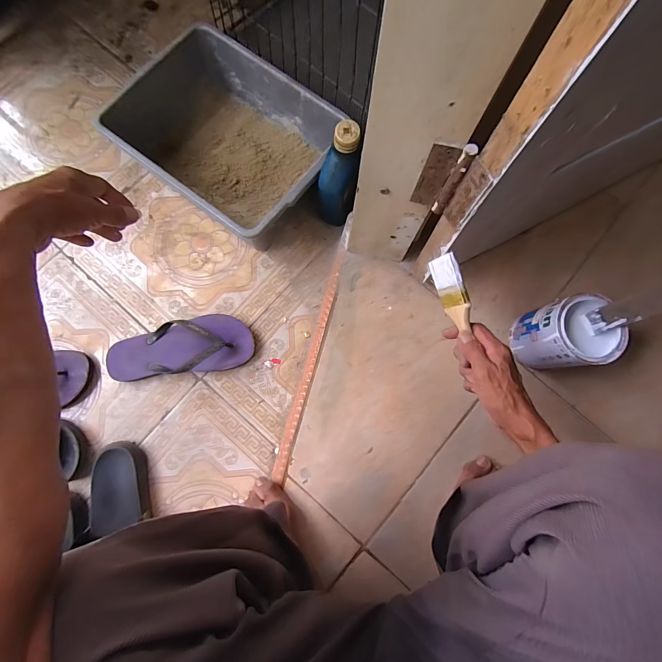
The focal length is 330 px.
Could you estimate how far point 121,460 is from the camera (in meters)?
0.568

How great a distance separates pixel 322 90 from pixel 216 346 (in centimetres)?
52.3

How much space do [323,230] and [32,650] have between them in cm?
67.1

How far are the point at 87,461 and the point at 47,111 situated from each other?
2.568 ft

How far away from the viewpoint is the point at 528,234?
0.629 meters

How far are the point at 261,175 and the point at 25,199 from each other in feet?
1.692

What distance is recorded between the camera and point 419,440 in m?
0.550

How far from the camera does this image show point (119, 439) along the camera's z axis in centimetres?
61.0

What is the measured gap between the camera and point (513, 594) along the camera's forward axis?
0.218m

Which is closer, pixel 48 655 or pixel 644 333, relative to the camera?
pixel 48 655

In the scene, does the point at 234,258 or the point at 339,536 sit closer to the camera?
the point at 339,536

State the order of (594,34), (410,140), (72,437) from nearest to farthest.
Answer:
(594,34), (410,140), (72,437)

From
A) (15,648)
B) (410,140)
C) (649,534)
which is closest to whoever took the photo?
(15,648)

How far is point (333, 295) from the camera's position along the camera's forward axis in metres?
0.599

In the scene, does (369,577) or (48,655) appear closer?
(48,655)

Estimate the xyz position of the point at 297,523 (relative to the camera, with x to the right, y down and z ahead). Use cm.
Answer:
(-5.2, 30.1, 51.6)

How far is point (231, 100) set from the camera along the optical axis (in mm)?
752

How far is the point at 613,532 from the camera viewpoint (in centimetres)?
15.4

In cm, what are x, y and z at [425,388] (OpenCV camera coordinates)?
(16.2, 9.8, 56.4)

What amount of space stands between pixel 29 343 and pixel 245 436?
470 mm

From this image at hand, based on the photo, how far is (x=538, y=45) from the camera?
232mm

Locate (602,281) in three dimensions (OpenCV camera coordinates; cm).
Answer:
(50.6, -9.2, 61.6)

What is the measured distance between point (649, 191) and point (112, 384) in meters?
1.136
